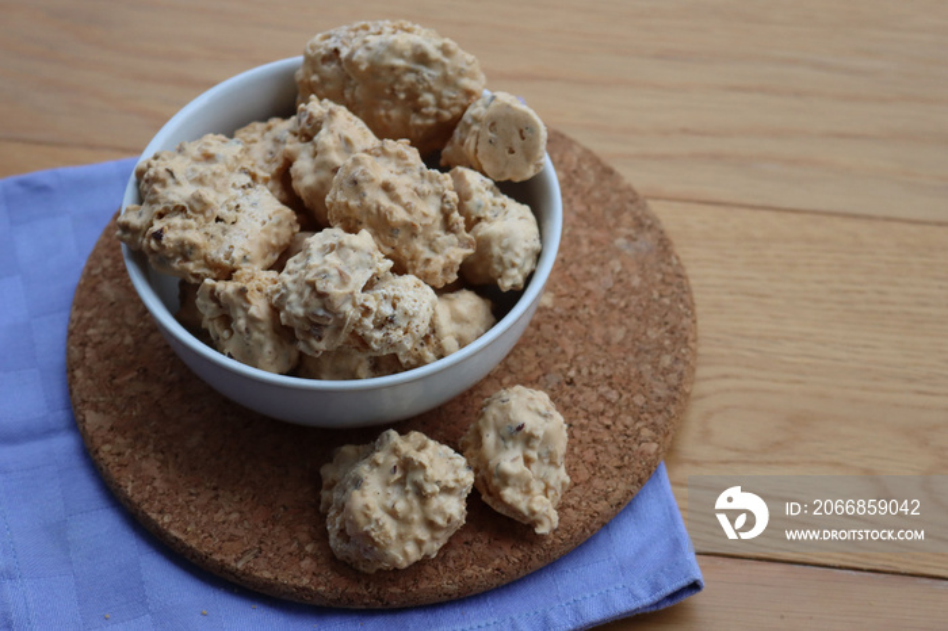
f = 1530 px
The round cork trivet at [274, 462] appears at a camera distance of 0.458 m.
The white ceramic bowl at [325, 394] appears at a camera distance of 0.422 m.
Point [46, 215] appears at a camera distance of 0.527 m.
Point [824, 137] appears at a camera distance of 0.579 m.
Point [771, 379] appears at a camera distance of 0.501 m.
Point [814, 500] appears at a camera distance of 0.474 m.
